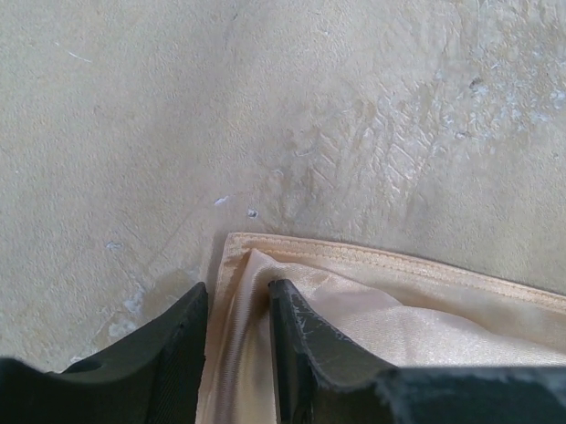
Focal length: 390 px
For alignment with the cloth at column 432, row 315, is a left correction of the hand required? Yes or no?
Answer: No.
